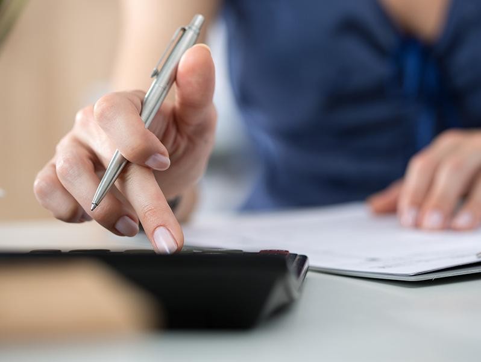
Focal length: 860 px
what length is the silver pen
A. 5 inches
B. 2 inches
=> A
